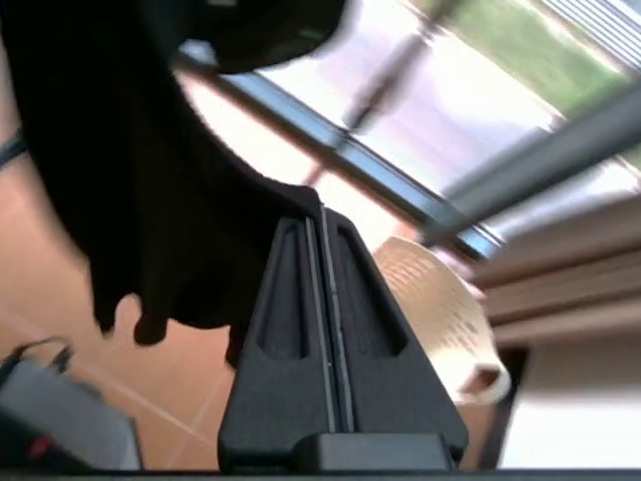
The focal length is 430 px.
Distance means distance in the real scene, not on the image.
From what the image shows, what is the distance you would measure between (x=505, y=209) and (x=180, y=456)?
1084mm

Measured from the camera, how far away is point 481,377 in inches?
44.44

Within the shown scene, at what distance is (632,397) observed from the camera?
3.665 ft

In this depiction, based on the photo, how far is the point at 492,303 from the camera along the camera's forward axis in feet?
4.649

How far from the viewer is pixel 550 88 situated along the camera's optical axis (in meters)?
1.094

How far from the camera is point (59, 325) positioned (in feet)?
3.491

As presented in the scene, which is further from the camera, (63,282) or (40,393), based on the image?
(63,282)

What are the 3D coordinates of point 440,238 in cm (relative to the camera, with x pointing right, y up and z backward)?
(39.1, 0.6, -147.3)

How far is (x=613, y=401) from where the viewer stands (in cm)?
114.8

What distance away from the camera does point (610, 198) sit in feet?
3.602

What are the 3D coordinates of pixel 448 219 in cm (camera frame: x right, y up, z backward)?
(40.1, 6.5, -141.5)

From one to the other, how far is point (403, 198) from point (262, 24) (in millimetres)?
990

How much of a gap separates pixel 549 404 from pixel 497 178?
2.197 ft

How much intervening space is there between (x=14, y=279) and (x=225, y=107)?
813 mm

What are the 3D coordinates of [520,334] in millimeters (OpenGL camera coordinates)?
(580, -276, -1315)

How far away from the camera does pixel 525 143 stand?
1.235 metres

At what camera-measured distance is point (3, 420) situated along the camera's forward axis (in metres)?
0.745

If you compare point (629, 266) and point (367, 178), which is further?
point (367, 178)

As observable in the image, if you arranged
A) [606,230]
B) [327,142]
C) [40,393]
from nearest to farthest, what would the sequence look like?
[40,393], [606,230], [327,142]

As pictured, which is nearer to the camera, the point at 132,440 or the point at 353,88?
the point at 132,440

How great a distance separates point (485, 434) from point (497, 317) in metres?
0.387

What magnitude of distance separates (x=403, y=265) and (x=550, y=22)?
0.662m

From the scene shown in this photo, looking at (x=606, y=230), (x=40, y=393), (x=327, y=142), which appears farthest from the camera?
(x=327, y=142)
